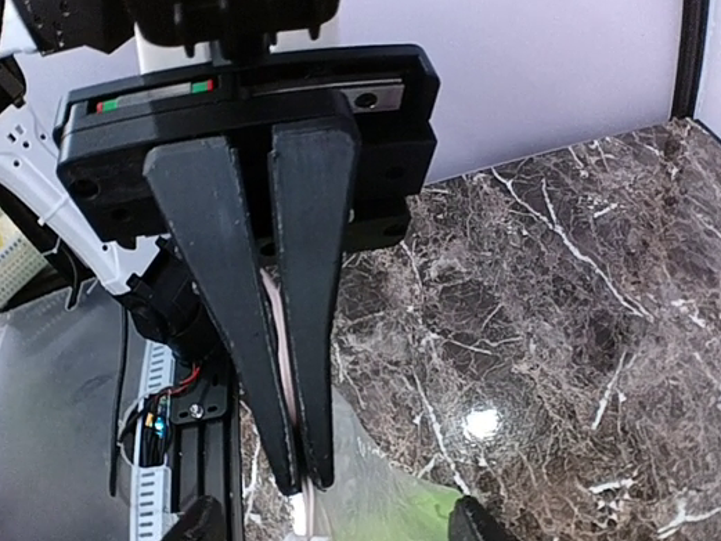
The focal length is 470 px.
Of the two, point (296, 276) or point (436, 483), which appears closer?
point (296, 276)

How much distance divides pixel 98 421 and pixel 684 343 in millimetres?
640

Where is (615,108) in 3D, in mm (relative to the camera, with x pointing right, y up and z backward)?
(380, 240, -610)

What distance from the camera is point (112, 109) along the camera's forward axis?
9.7cm

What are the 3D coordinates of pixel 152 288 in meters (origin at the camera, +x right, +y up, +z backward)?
(-0.187, -0.016, -0.401)

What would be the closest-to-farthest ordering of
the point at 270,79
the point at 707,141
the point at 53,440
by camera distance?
the point at 270,79 < the point at 53,440 < the point at 707,141

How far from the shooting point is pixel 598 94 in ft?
1.934

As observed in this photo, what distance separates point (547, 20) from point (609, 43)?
0.110 m

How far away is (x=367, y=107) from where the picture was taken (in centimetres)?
12.1

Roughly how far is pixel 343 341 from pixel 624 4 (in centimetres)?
56.6

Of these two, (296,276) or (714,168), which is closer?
(296,276)

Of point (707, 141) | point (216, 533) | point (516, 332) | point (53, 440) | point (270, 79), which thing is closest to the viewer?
point (216, 533)

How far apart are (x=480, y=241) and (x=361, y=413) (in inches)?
9.31

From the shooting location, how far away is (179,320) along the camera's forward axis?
1.391ft

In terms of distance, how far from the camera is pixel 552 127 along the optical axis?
0.619 m

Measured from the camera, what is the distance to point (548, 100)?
1.925 ft

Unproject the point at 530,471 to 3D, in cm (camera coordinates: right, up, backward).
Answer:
(14.3, -16.5, -35.3)

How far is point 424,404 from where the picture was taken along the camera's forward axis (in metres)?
0.418

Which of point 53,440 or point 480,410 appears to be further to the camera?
point 53,440

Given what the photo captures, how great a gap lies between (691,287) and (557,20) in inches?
14.02

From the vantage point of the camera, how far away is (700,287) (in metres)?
0.413

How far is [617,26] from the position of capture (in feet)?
1.706

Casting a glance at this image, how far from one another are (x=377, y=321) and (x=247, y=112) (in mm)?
403
